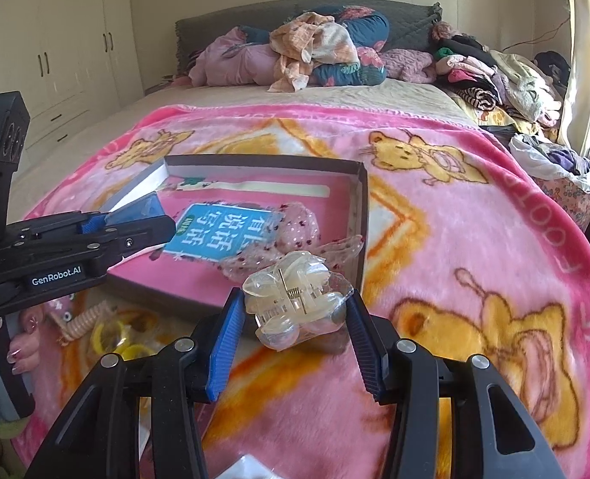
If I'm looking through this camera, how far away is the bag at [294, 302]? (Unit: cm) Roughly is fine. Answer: 11 cm
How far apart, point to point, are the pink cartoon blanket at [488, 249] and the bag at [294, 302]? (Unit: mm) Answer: 239 mm
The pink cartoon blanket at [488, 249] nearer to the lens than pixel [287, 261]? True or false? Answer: false
